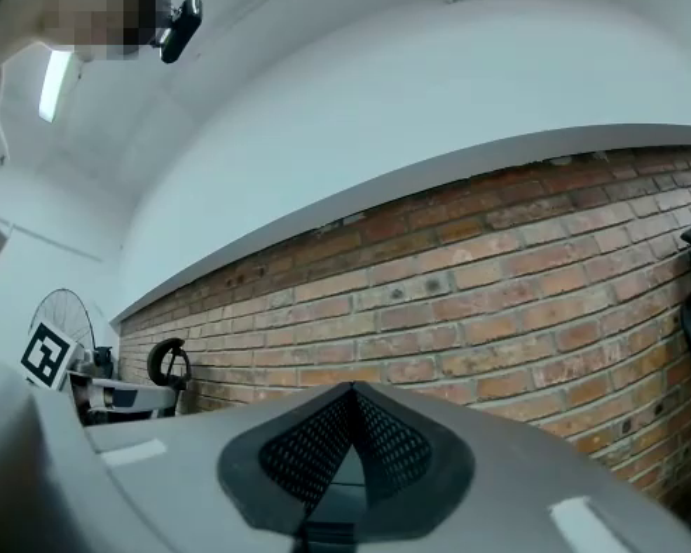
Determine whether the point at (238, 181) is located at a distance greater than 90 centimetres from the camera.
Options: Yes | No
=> No
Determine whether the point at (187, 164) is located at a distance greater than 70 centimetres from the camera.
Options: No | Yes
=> Yes
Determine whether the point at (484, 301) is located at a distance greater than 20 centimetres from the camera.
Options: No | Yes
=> Yes
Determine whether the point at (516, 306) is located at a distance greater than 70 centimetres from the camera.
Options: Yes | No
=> No
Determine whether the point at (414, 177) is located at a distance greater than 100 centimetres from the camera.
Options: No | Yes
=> No
